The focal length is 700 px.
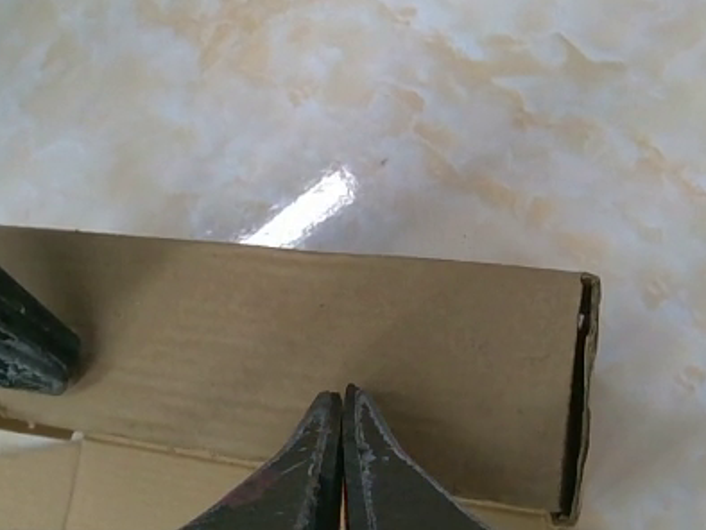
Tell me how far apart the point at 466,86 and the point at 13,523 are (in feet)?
0.763

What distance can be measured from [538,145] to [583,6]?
5.5 cm

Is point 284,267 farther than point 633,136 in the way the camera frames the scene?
No

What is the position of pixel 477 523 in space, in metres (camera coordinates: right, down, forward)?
(0.015, 0.030, 0.080)

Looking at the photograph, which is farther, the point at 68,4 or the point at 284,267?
the point at 68,4

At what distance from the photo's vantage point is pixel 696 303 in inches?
8.72

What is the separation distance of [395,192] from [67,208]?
13.8 cm

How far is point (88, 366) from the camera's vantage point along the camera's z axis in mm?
169

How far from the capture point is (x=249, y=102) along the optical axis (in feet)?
0.924

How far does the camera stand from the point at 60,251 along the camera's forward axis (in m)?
0.179

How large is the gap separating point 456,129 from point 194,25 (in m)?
0.121

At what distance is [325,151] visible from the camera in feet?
0.879

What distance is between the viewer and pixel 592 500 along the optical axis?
0.706 ft

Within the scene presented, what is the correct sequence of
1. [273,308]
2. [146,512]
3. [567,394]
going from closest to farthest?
[567,394], [273,308], [146,512]

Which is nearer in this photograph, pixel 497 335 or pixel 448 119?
pixel 497 335

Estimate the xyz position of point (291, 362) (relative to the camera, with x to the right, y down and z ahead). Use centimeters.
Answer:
(-1.4, 2.2, 15.7)

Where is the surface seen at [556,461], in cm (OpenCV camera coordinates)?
(4.0, 3.9, 13.6)

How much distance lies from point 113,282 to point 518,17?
6.92 inches

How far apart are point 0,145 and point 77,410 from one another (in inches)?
7.41

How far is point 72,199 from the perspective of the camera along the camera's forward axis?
29.3 cm

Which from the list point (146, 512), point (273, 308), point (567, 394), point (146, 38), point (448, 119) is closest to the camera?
point (567, 394)

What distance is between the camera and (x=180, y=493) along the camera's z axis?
0.231 meters

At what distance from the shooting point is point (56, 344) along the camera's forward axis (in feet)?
0.523
